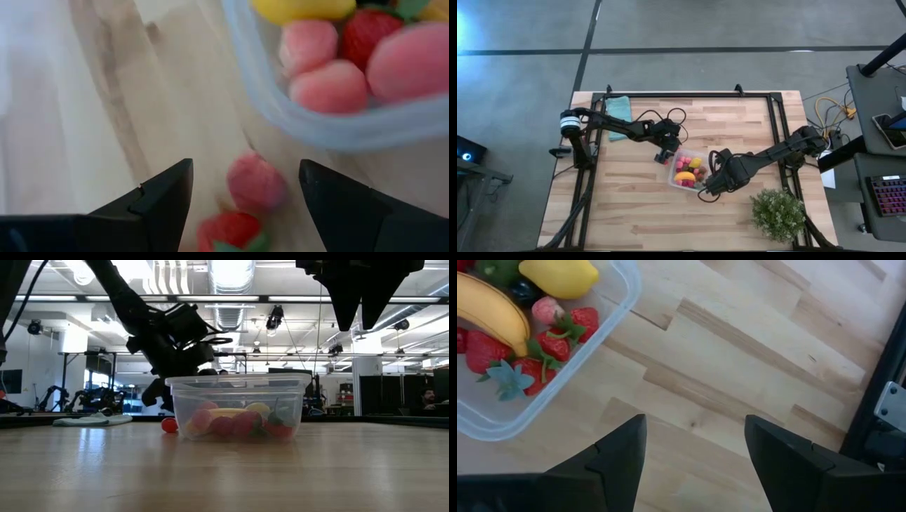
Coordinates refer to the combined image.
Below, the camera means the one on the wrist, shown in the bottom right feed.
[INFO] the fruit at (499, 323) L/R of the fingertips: left
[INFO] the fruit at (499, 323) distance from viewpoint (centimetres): 18.3
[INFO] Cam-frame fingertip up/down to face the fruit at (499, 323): up
